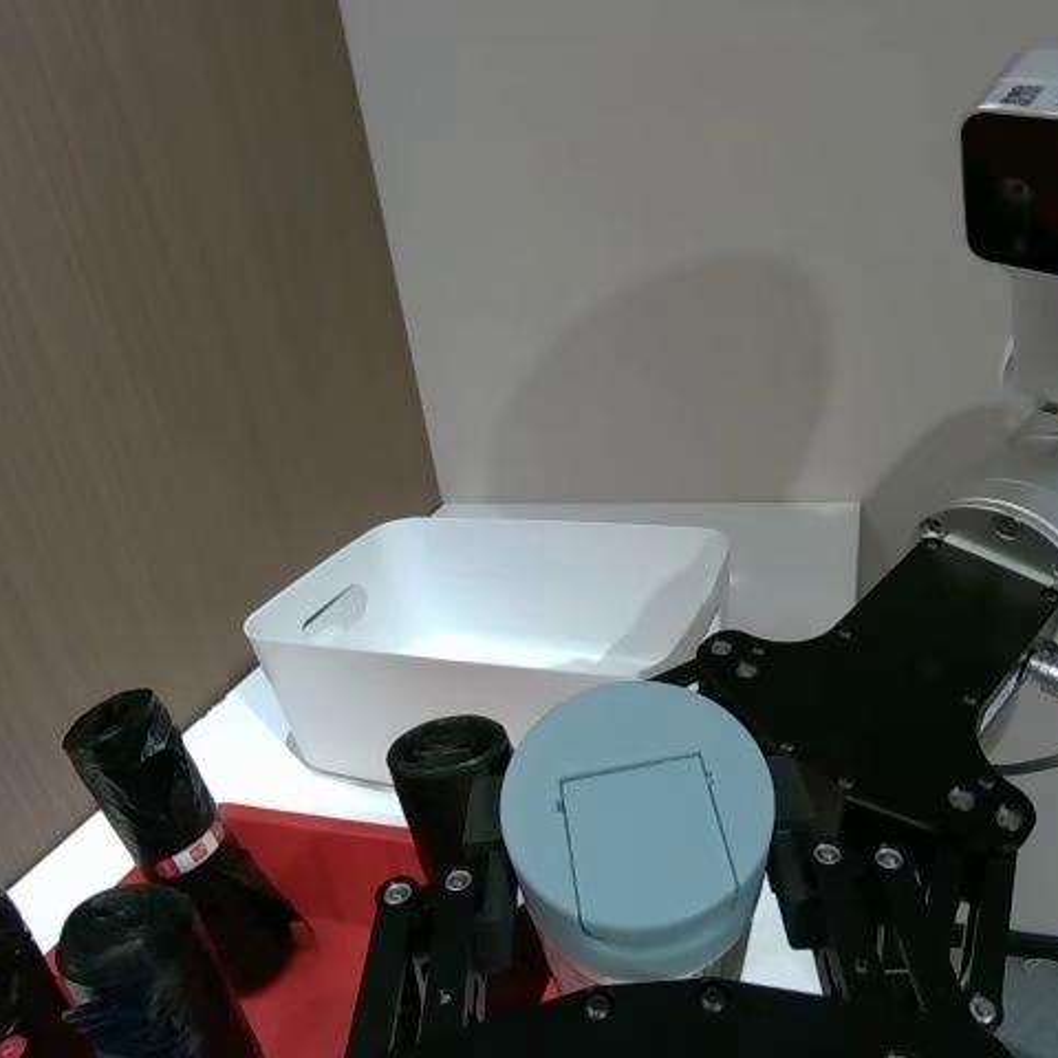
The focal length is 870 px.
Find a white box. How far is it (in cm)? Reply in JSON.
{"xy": [433, 618], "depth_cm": 73.3}
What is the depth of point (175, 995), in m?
0.274
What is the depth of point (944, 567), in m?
0.252
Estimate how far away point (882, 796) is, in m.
0.194
